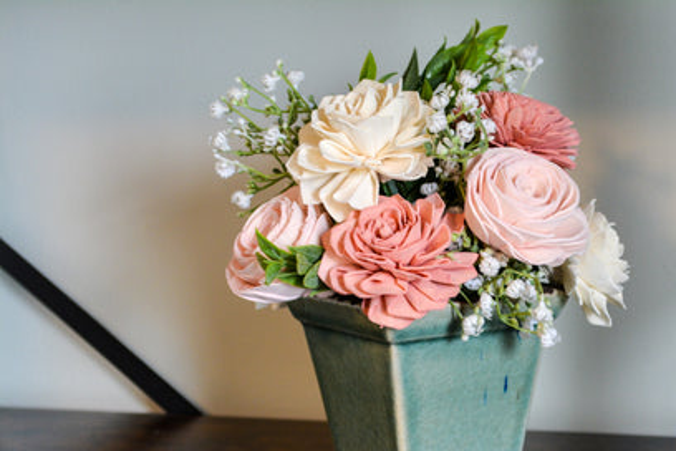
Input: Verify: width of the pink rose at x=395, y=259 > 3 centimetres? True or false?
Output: true
